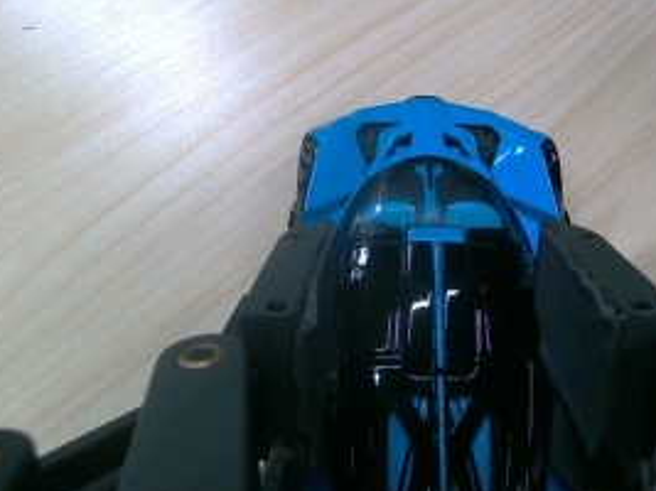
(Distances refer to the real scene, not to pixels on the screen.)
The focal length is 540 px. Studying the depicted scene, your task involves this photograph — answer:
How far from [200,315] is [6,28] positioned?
0.502ft

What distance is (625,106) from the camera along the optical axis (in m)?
0.169

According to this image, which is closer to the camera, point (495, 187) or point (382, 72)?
point (495, 187)

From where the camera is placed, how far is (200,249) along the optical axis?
153 millimetres

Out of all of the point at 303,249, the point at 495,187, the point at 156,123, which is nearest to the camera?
the point at 303,249

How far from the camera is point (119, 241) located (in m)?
0.157

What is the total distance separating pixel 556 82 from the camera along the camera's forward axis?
0.178 m

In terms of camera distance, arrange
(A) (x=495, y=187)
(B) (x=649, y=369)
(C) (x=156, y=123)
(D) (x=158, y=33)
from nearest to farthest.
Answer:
(B) (x=649, y=369)
(A) (x=495, y=187)
(C) (x=156, y=123)
(D) (x=158, y=33)

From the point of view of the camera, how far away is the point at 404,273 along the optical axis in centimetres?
9.3

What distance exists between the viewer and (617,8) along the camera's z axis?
198 mm

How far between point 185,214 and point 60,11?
0.120 meters

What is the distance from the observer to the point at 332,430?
86 mm

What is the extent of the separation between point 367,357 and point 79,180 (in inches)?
4.79

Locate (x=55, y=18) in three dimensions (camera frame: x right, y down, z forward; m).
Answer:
(-0.105, -0.088, 0.216)

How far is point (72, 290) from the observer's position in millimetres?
149

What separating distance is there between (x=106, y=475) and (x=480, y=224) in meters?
0.071

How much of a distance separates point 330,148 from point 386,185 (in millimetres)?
24

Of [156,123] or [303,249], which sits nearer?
[303,249]

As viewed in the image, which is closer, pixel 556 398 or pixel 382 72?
pixel 556 398

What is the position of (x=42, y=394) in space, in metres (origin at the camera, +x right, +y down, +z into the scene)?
(-0.067, 0.035, 0.135)

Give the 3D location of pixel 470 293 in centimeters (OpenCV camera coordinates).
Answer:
(2.4, 0.8, 9.0)

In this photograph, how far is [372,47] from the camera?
0.637 ft
